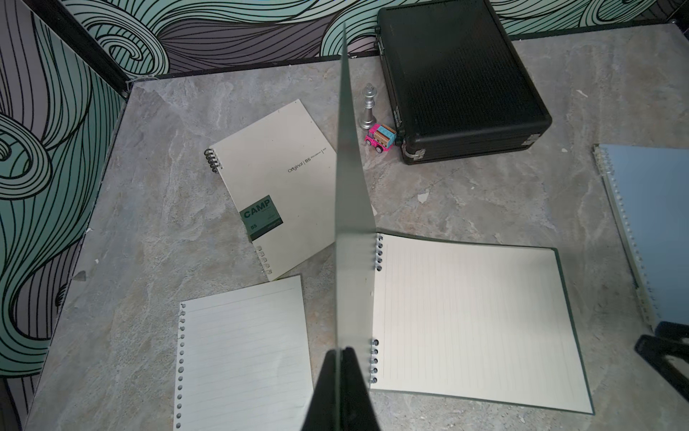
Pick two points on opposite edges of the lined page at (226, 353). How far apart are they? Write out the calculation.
True size ≈ 18.0 cm
Opposite edges: (177, 353), (308, 353)
Size in pixels = 308 − 177 = 131 px
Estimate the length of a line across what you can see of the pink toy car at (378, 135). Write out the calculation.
True size ≈ 4.4 cm
Opposite edges: (370, 128), (391, 146)
Size in pixels = √((391 − 370)² + (146 − 128)²) = 28 px
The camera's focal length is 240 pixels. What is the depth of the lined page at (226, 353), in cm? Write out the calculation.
Depth = focal length × true size / size in pixels = 240 × 18.0 / 131 = 33.0 cm
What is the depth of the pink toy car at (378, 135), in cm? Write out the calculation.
Depth = focal length × true size / size in pixels = 240 × 4.4 / 28 = 37.7 cm
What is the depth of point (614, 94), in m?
0.424
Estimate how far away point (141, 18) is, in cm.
44.0
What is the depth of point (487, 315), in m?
0.319
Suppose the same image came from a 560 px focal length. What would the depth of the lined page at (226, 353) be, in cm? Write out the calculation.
Depth = focal length × true size / size in pixels = 560 × 18.0 / 131 = 76.9 cm
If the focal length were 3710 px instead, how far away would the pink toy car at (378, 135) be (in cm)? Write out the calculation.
Depth = focal length × true size / size in pixels = 3710 × 4.4 / 28 = 583.0 cm
